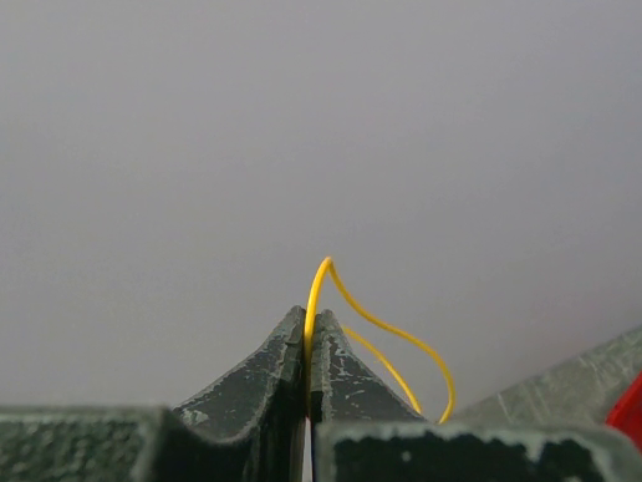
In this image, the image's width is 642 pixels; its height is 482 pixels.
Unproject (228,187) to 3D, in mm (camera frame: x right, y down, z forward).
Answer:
(-96, -55, 564)

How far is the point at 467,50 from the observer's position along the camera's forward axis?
587 mm

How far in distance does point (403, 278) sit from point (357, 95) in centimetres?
25.0

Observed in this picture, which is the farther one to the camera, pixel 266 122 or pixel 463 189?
pixel 463 189

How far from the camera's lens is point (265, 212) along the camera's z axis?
0.591m

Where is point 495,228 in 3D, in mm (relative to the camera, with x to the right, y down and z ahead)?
(235, -16, 716)

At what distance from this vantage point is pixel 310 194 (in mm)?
600

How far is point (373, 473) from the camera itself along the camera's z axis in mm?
31

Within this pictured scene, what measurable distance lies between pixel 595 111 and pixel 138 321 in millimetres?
620

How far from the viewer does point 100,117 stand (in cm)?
49.2

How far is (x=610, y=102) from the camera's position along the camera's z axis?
2.256 feet

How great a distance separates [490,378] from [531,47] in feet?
1.640

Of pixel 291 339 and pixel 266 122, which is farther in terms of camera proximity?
pixel 266 122

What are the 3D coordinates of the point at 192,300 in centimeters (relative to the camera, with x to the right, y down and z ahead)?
(-14.5, 6.8, 60.9)

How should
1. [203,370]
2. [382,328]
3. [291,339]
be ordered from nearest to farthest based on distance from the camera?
[291,339]
[203,370]
[382,328]

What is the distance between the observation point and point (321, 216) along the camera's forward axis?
0.617 m

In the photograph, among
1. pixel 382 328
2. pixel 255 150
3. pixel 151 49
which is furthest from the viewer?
pixel 382 328

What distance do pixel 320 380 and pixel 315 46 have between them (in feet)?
1.594

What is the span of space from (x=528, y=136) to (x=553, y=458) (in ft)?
2.280

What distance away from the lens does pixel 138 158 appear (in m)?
0.520

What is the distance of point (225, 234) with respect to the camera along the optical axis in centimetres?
58.8

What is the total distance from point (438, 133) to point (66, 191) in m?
0.399

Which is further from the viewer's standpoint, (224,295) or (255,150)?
(224,295)
